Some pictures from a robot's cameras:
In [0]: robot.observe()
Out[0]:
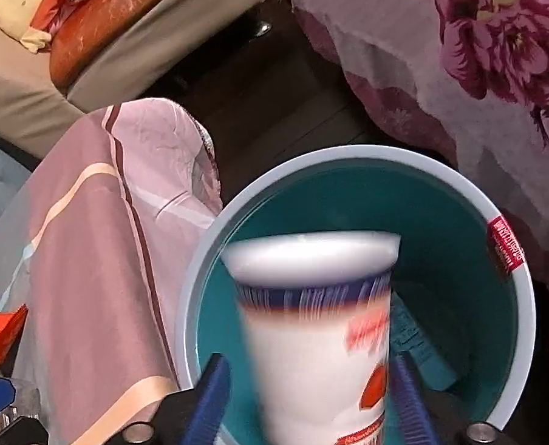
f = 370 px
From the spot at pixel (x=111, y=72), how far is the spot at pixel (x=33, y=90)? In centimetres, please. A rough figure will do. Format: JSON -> {"result_cm": 25}
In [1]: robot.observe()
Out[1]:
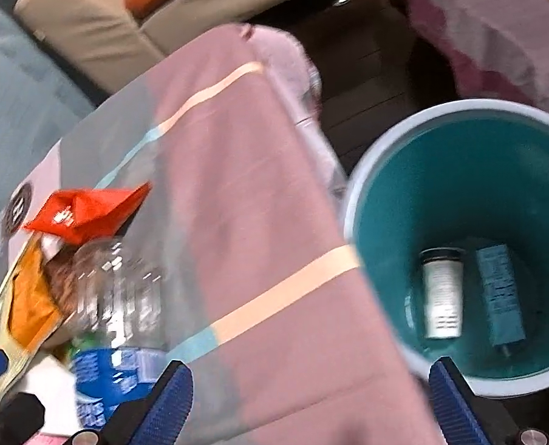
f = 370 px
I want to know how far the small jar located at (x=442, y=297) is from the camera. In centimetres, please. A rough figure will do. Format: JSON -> {"result_cm": 41}
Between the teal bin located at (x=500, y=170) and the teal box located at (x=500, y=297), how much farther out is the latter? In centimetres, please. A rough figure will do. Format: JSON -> {"result_cm": 7}
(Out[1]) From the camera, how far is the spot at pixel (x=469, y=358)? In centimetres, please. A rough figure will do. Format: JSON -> {"result_cm": 37}
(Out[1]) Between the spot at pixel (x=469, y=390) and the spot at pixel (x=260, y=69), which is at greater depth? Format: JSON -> {"result": "spot at pixel (x=260, y=69)"}
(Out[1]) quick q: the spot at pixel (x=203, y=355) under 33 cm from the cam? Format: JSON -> {"result": true}
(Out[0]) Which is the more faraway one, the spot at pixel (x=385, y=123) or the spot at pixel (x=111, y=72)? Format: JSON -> {"result": "spot at pixel (x=111, y=72)"}
